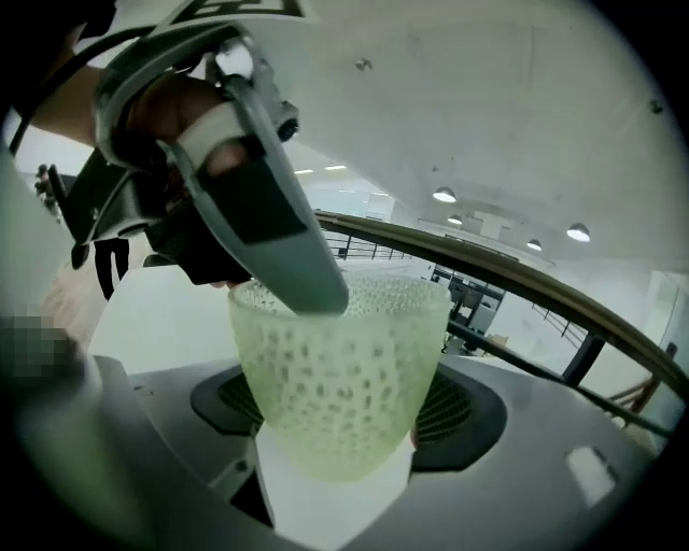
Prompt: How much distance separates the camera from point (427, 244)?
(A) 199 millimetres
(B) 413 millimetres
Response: B

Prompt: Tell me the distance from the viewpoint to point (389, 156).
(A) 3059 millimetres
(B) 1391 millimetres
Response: A

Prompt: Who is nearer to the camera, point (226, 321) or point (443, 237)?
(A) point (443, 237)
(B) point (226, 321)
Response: B

